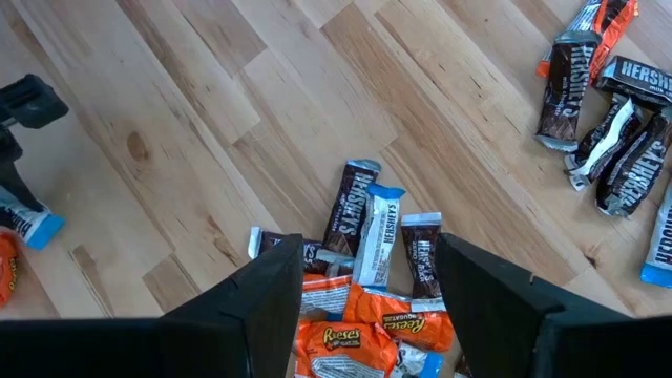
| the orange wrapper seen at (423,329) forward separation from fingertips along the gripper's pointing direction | 10.9 cm |
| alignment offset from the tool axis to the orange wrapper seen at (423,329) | Right: 5.1 cm, then down: 13.3 cm |
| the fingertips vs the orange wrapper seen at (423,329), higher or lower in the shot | Higher |
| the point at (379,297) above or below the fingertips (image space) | Below |
